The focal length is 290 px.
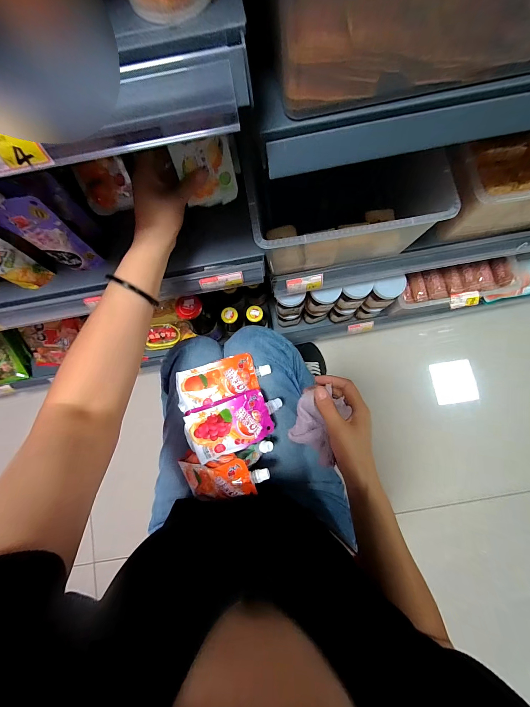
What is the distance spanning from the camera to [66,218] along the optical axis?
40.6cm

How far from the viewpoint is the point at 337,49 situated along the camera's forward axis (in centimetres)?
21.2

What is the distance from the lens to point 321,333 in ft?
2.855

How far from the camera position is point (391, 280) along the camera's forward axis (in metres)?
0.625

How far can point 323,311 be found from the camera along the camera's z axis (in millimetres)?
719

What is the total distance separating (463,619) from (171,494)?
1.874 metres

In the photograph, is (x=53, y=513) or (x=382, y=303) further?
(x=382, y=303)

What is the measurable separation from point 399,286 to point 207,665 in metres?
0.658

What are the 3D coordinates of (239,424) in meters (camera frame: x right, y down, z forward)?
(-0.039, 0.109, 0.436)

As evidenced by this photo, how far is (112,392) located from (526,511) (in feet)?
5.791

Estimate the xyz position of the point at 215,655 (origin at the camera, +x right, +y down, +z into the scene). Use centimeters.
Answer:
(-3.0, 18.0, 17.1)

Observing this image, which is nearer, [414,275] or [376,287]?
[376,287]

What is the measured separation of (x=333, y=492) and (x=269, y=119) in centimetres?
55.0

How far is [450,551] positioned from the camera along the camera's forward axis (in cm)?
156.0

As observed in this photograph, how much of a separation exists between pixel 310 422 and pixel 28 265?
473 mm

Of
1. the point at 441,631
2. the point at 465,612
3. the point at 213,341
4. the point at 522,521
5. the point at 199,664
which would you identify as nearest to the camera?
the point at 199,664

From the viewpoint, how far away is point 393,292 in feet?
2.100

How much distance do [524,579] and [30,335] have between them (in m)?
2.148

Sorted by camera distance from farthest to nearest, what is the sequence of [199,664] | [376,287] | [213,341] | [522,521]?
[522,521] > [376,287] > [213,341] > [199,664]

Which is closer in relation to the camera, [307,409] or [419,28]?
[419,28]

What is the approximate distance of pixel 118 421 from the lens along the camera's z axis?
35.6cm

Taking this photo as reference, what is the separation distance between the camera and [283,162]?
10.25 inches

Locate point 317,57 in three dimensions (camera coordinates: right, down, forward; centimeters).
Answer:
(3.9, -22.0, 21.3)
